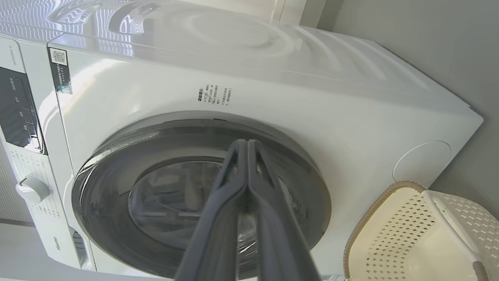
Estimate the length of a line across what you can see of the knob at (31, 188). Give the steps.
True span ≈ 5.2 cm
Edges: (23, 179), (42, 200)
Apparent span = √((42 − 23)² + (200 − 179)²) = 28 px
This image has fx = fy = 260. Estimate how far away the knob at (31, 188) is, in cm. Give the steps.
Distance = focal length × true span ÷ apparent span = 260 × 5.2 ÷ 28 = 48.3 cm
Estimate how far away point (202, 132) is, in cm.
35.6
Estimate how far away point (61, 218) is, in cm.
50.7
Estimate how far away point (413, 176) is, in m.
0.463
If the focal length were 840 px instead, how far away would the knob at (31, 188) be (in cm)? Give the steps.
Distance = focal length × true span ÷ apparent span = 840 × 5.2 ÷ 28 = 156.0 cm
